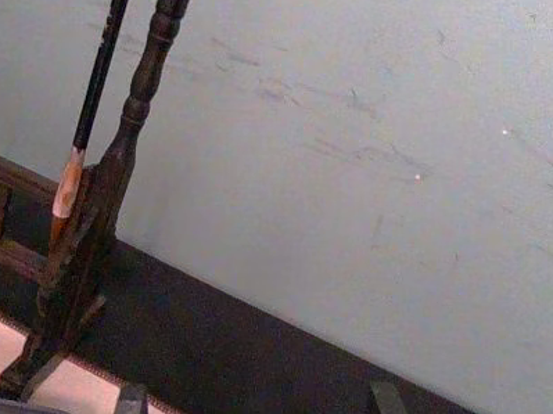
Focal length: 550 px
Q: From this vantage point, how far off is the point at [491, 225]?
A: about 16.0 inches
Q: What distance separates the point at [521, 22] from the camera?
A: about 14.3 inches
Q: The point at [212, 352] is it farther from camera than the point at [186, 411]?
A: yes
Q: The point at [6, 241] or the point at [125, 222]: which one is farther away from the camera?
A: the point at [125, 222]
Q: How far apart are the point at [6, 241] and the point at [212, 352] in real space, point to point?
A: about 6.3 inches
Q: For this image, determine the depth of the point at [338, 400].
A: about 15.3 inches
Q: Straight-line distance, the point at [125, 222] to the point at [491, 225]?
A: about 11.5 inches
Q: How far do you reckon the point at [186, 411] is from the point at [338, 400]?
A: about 4.7 inches
